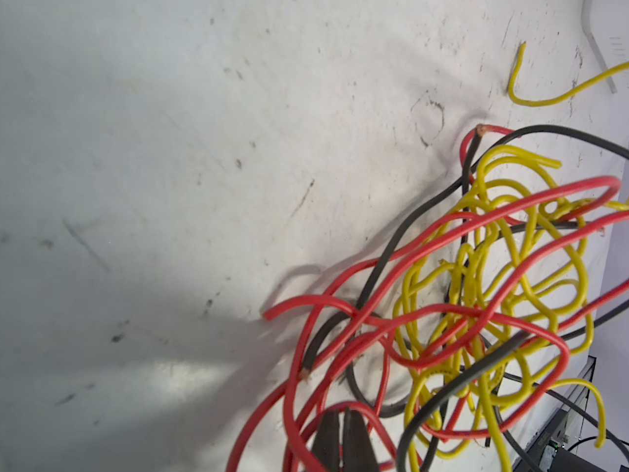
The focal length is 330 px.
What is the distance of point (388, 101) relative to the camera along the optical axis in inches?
4.67

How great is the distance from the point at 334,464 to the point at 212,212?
6.2 centimetres

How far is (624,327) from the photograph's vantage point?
532 mm

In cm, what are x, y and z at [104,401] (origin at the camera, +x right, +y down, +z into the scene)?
(-4.6, 3.5, 7.7)

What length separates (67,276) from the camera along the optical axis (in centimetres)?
7.0

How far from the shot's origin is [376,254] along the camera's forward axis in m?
0.127

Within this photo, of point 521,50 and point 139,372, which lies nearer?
point 139,372

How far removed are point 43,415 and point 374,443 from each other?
0.123 metres

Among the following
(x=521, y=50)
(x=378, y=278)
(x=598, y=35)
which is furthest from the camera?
(x=598, y=35)

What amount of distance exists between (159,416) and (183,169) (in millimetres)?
57

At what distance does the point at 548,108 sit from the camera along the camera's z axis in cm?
22.5

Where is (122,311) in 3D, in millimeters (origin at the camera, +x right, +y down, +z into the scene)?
(-42, 16, 77)

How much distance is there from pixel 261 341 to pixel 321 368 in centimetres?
2.9

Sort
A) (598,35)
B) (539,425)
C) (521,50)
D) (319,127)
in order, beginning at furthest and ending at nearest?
(539,425) → (598,35) → (521,50) → (319,127)

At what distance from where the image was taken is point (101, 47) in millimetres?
68

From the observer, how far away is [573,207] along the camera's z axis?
0.388 ft

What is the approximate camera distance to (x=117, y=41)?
0.226ft

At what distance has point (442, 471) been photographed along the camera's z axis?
0.200m

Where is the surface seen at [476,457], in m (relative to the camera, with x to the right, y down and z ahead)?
(0.121, 0.154, 0.235)

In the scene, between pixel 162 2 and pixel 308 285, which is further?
pixel 308 285

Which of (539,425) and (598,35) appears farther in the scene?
(539,425)

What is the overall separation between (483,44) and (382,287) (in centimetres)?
12.6

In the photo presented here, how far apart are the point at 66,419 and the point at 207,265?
4.0cm
